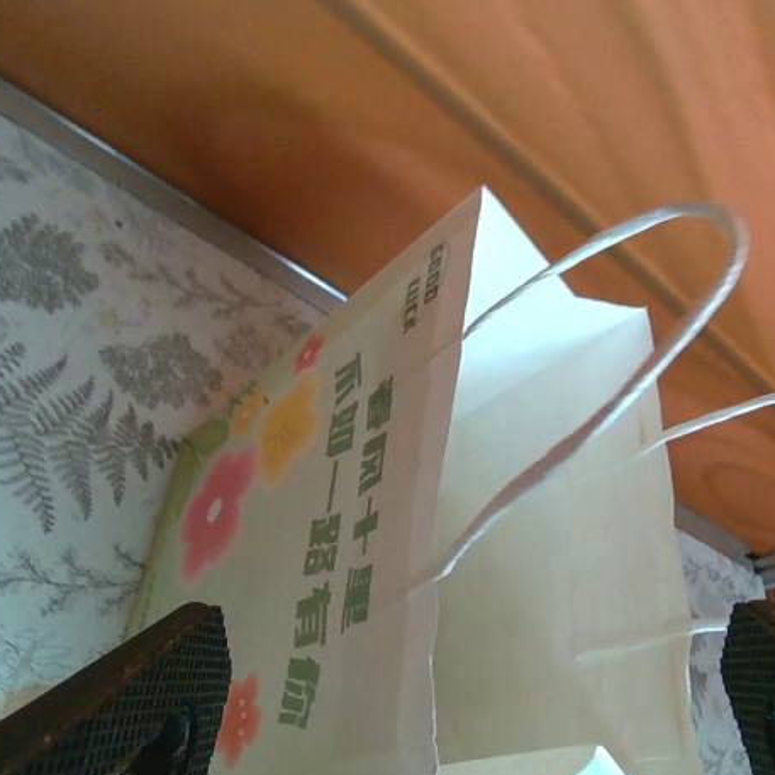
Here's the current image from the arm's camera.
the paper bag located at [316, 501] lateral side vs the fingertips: left
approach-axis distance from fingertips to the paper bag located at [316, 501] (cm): 12.9
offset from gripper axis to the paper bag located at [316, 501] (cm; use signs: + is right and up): [-5.7, -6.6]
